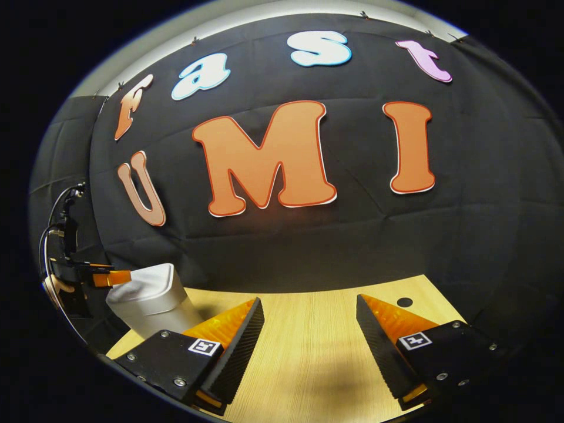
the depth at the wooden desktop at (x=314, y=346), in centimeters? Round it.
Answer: 41cm
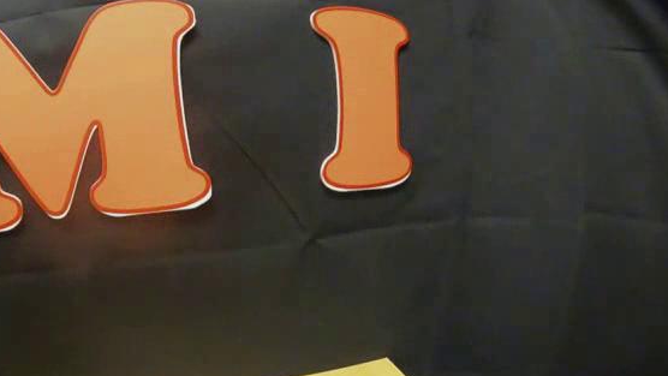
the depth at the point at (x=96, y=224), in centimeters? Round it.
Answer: 45cm
